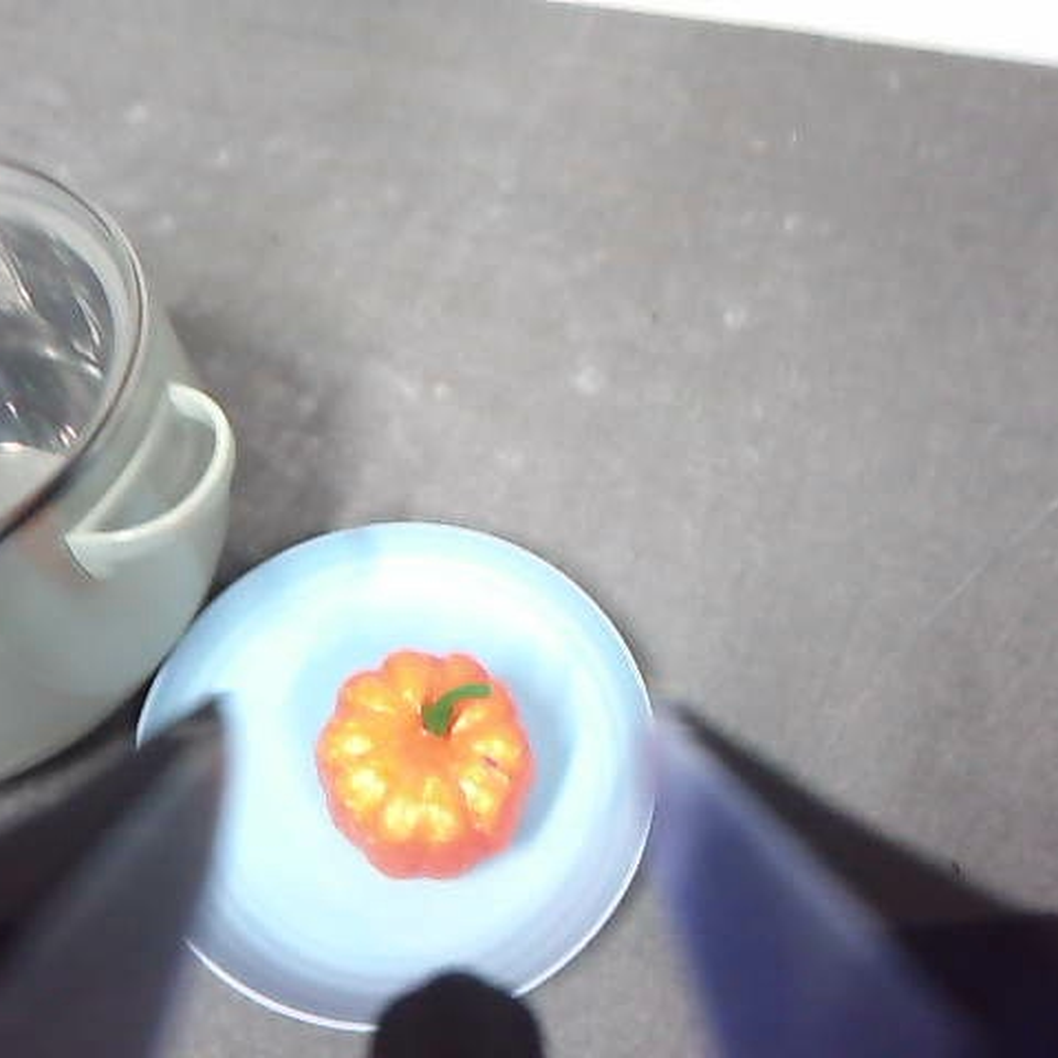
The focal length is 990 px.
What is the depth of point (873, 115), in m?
0.610
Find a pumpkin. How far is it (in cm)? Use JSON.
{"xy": [426, 763], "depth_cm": 33.9}
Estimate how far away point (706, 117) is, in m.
0.619
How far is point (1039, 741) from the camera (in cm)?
38.8
